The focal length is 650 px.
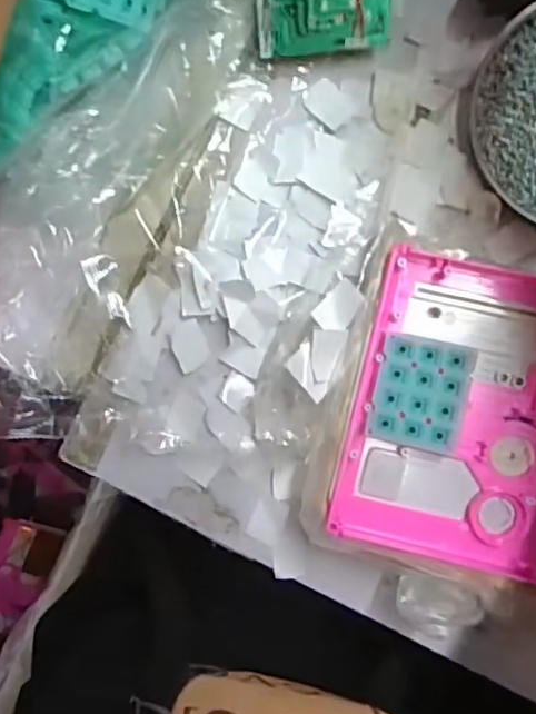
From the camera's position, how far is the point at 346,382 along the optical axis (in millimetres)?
366

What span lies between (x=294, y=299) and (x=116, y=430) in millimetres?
141

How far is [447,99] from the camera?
0.40 m

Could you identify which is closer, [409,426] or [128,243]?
[409,426]

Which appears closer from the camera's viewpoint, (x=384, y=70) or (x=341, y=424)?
(x=341, y=424)

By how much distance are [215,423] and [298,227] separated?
0.429 feet

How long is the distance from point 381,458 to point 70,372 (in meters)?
0.20

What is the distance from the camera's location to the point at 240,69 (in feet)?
1.30

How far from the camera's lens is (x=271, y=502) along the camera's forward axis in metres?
0.40

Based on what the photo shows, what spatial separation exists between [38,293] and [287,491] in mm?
193

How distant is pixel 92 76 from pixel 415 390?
244mm

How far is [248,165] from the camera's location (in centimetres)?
40.3

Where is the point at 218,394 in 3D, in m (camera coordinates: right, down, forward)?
(-0.031, 0.023, 0.403)

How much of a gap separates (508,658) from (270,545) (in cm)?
15.7

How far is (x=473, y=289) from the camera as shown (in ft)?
1.21

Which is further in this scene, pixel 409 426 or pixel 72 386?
pixel 72 386

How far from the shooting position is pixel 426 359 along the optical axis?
361 mm

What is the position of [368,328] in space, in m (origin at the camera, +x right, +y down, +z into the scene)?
(0.056, -0.016, 0.365)

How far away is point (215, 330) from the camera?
402 mm

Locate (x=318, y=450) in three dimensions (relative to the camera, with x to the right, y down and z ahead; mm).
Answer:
(29, 54, 371)

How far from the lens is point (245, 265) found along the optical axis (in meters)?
0.40
